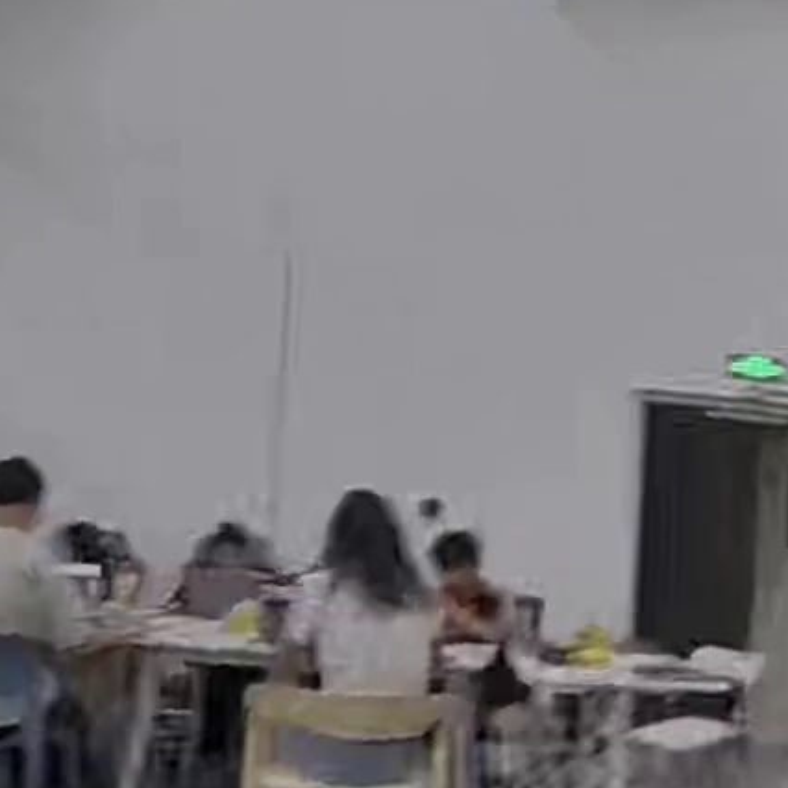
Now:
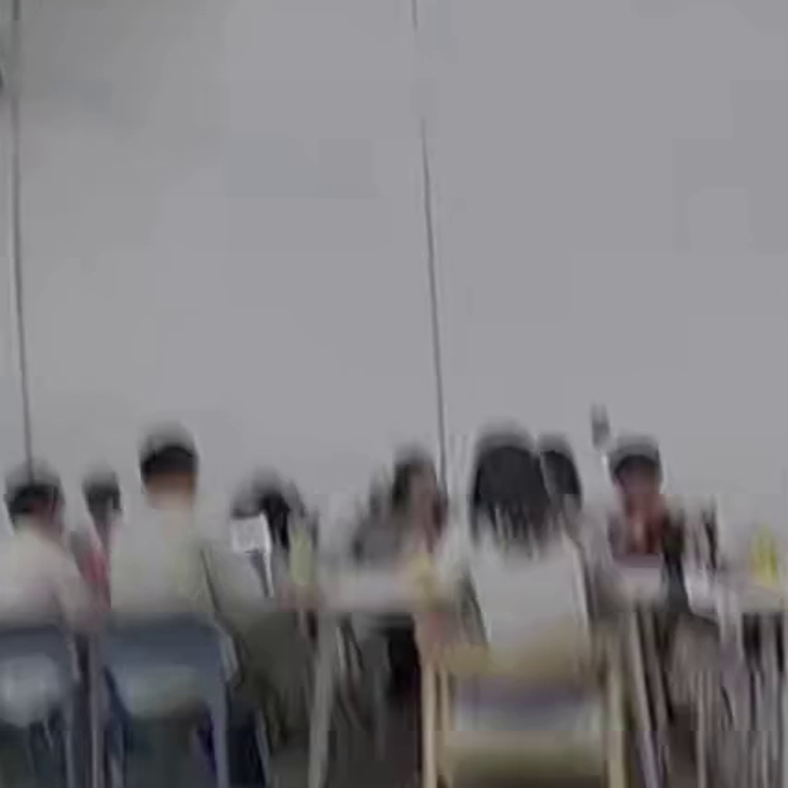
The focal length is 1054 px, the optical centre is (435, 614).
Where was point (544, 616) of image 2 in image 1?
[388, 669]
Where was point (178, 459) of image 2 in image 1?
[23, 483]
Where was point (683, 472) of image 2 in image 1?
[505, 561]
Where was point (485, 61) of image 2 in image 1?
[367, 135]
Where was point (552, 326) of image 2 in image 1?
[395, 403]
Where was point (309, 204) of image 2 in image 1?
[172, 251]
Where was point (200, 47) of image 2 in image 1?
[90, 78]
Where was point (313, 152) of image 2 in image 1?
[184, 200]
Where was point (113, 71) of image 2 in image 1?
[0, 89]
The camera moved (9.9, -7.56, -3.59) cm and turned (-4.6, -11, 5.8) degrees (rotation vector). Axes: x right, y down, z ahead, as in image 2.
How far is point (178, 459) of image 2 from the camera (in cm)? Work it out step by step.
Same point in image 1: (23, 483)
Lens distortion: too large to triangulate
Depth ≈ 342.5 cm
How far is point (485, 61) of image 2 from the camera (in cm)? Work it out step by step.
Same point in image 1: (367, 135)
Lens distortion: too large to triangulate
Depth ≈ 564.3 cm
